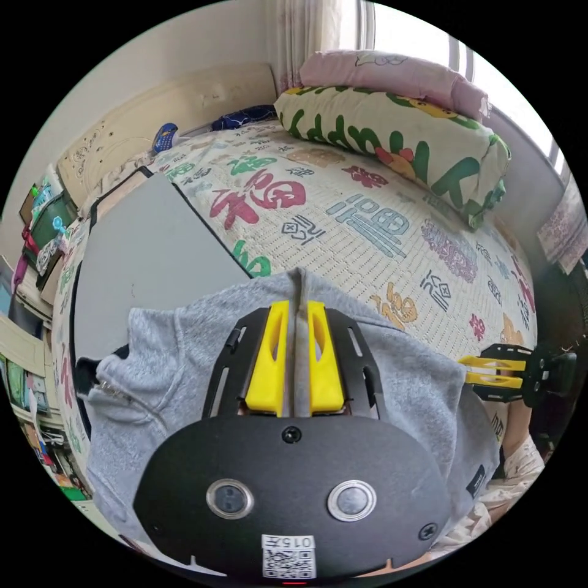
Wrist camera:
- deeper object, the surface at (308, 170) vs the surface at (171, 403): the surface at (308, 170)
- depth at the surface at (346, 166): 391 mm
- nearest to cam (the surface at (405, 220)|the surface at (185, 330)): the surface at (185, 330)
